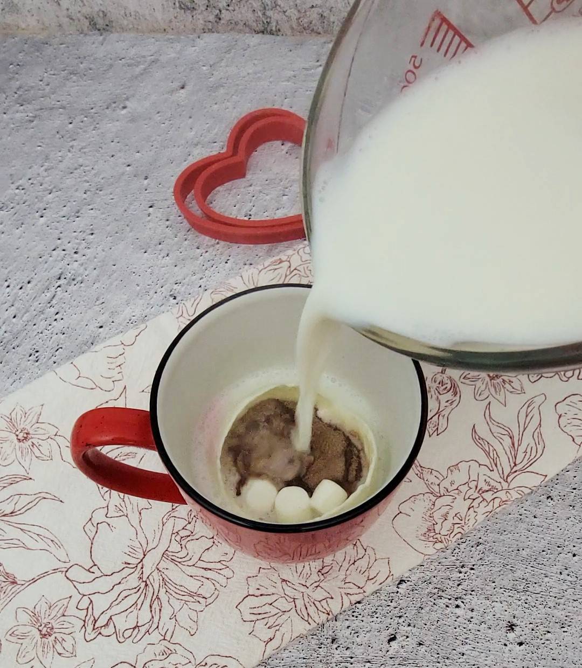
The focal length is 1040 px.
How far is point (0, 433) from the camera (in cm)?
45.5
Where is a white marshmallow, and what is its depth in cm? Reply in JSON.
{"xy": [258, 495], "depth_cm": 42.0}
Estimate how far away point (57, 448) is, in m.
0.450
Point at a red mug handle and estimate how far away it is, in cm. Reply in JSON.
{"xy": [109, 467], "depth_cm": 38.9}
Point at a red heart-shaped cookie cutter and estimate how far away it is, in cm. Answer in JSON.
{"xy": [235, 170], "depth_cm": 54.0}
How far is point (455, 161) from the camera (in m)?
0.349
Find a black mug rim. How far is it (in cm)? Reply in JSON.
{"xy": [260, 523], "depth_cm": 35.8}
